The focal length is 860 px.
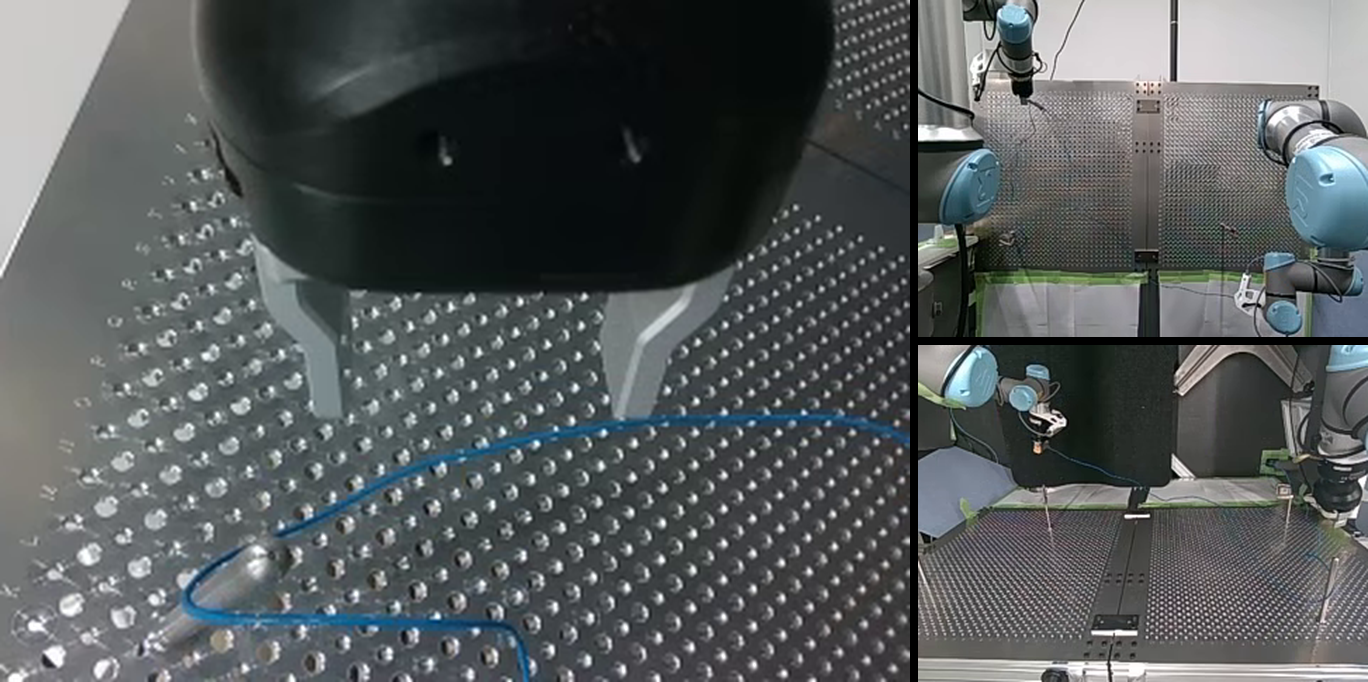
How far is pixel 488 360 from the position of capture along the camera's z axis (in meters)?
0.456

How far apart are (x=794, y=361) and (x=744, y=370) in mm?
46

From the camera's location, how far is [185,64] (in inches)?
17.63

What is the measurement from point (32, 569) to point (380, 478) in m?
0.151

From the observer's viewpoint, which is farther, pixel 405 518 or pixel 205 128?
pixel 205 128

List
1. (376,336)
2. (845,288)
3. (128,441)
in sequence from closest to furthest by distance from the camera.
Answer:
1. (128,441)
2. (376,336)
3. (845,288)

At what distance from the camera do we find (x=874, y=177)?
67.9 cm

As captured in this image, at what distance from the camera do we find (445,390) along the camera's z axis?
17.23 inches

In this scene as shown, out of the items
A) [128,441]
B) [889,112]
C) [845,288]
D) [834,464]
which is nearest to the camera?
[128,441]

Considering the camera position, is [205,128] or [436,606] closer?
[436,606]

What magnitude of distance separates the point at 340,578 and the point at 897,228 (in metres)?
0.513

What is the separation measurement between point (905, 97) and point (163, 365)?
25.86 inches

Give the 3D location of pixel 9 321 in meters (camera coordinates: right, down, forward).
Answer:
(-0.187, -0.008, 0.357)

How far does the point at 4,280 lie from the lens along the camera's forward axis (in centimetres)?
36.3

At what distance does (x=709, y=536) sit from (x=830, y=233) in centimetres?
26.7

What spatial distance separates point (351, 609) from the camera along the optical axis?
0.373 metres

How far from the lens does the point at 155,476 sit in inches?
14.10

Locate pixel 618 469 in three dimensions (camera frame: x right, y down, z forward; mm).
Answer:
(87, 69, 465)

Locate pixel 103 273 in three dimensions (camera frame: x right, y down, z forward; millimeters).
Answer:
(-158, -30, 383)

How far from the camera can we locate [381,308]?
1.445 feet

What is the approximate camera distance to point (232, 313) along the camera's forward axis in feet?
1.321

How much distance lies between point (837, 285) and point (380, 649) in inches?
16.28

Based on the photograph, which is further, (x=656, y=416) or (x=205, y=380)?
(x=656, y=416)
